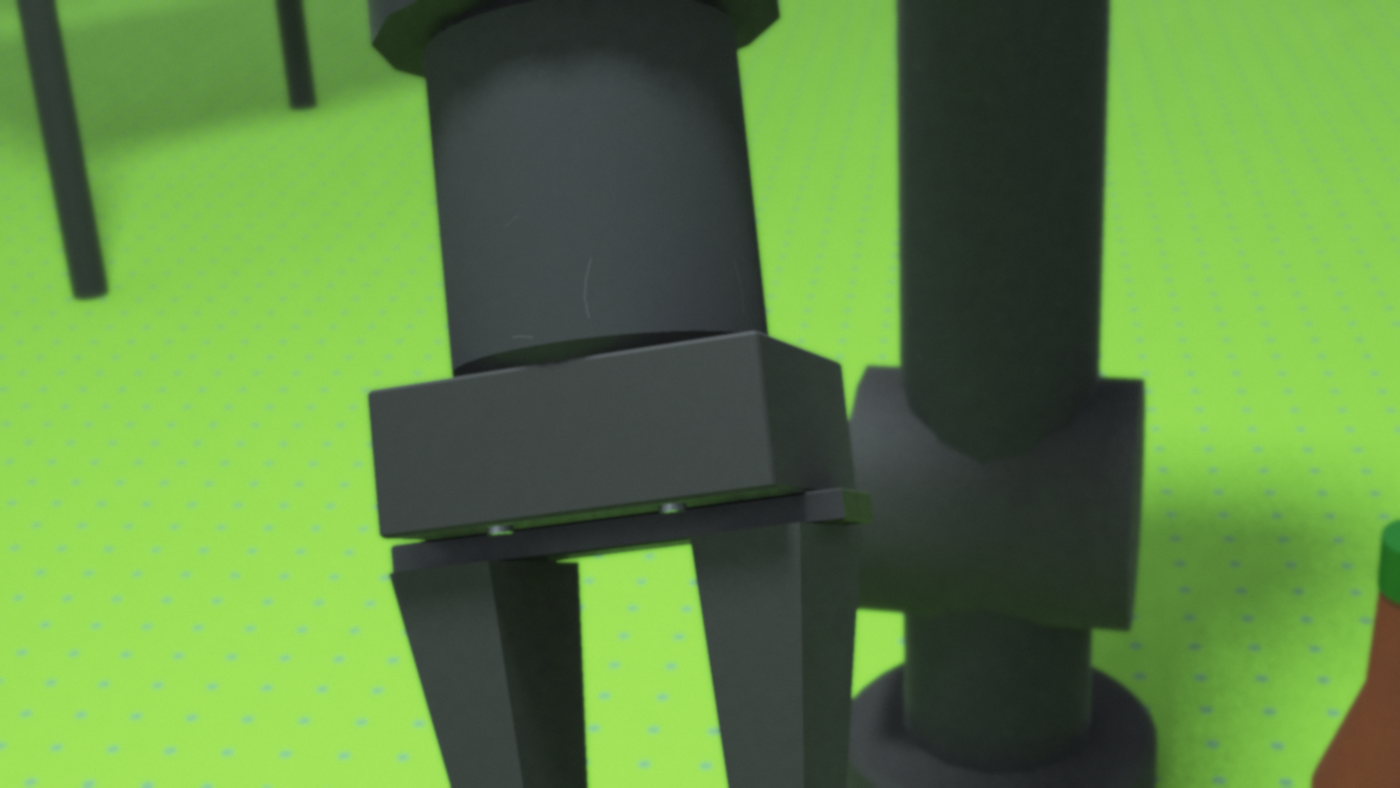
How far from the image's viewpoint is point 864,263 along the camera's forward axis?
1.54 metres

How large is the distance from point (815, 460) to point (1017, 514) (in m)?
0.43

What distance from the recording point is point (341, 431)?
4.269 feet

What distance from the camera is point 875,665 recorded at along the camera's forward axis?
100.2 centimetres

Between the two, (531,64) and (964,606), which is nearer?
(531,64)

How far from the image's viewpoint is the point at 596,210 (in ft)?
1.19

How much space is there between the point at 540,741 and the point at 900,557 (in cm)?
43.9

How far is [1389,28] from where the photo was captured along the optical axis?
210.5 centimetres

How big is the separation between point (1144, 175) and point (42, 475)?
93.0 cm

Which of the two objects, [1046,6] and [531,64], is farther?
[1046,6]

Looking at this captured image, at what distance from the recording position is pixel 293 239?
166.6 centimetres

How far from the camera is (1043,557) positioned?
2.589 ft

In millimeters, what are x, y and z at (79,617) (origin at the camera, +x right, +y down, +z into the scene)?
(-337, 121, 1092)

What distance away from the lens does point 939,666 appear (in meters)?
0.84

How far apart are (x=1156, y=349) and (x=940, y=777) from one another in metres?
0.57

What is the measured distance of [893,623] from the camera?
1.04 metres

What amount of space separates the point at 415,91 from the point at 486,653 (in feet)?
5.82

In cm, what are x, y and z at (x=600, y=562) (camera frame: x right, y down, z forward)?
(-5.5, 9.4, 111.7)

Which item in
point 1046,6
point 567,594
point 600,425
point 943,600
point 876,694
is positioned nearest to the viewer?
point 600,425

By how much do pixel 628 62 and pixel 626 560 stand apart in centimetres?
76.7

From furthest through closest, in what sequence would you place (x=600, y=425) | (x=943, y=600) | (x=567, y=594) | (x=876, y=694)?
(x=876, y=694) > (x=943, y=600) > (x=567, y=594) > (x=600, y=425)

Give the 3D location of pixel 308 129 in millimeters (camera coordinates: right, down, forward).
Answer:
(-385, -260, 1976)
